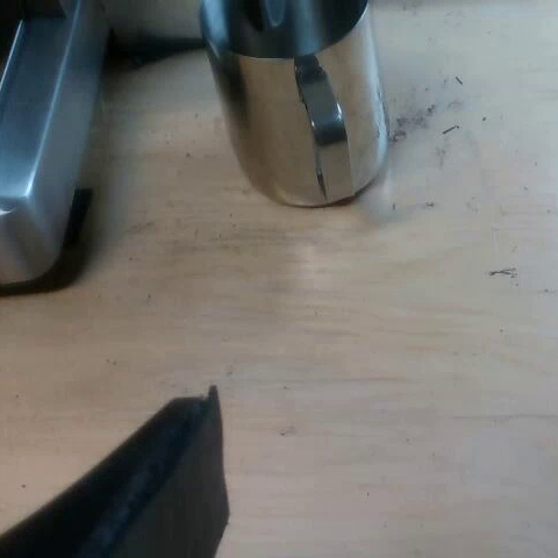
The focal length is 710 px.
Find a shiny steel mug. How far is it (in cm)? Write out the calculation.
Pixel: (301, 104)
Edge pixels: (227, 109), (380, 83)
Size in the image = √((380 - 227)² + (109 - 83)²) = 155 px
Real size ≈ 7.0 cm
Depth = focal length · real size / size in the image = 710 · 7.0 / 155 = 32.1 cm
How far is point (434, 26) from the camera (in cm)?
42.3
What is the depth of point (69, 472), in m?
0.290
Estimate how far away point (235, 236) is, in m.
0.349
